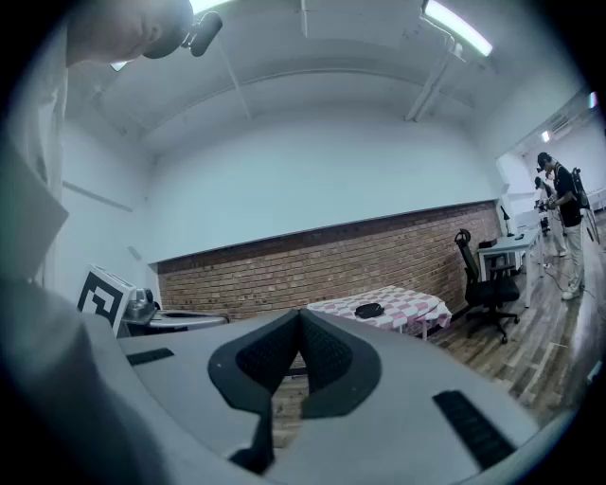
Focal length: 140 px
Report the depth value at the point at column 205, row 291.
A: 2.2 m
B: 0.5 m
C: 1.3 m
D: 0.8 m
C
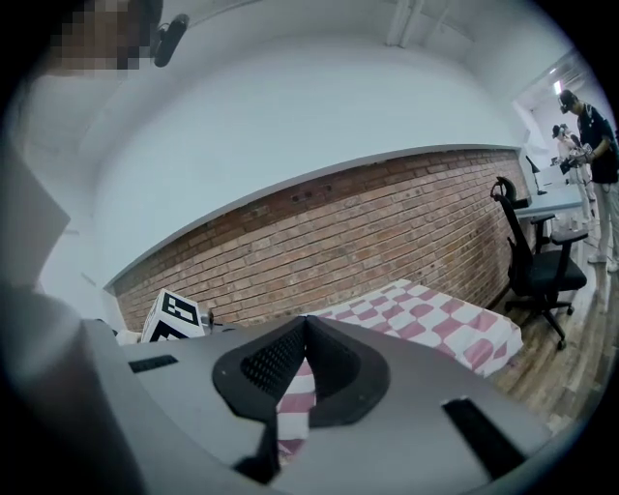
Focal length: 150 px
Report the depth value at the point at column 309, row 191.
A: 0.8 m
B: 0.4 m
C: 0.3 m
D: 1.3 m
A
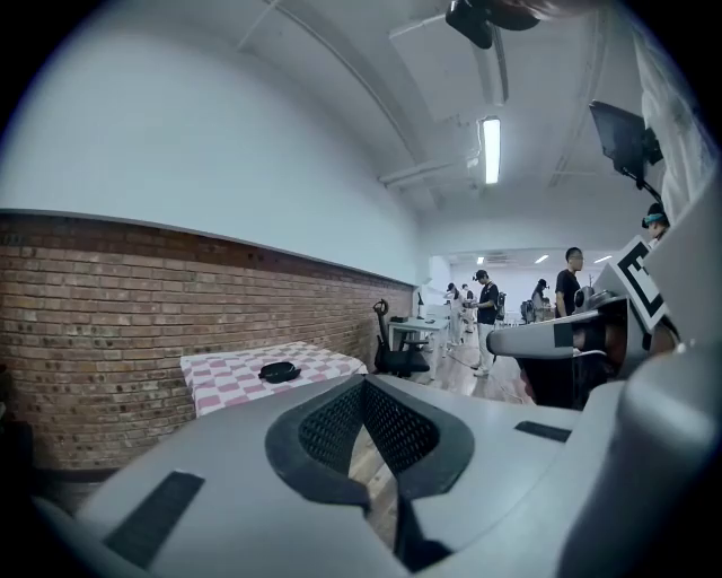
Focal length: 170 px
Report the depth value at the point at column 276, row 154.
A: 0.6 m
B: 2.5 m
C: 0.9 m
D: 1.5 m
C
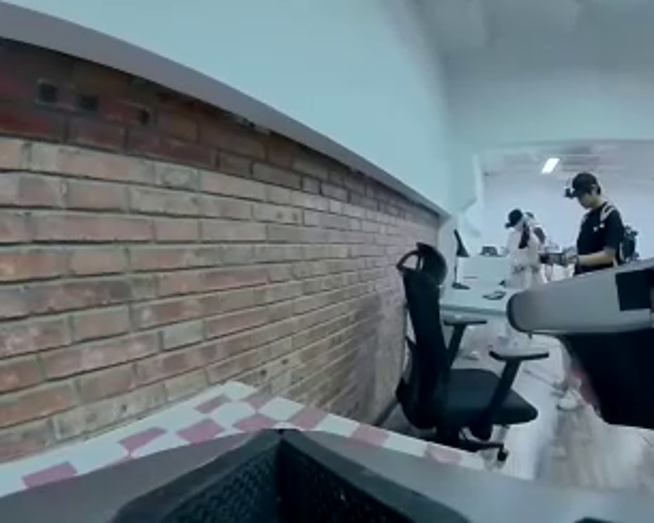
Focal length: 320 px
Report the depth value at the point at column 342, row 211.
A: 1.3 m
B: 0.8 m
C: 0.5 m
A
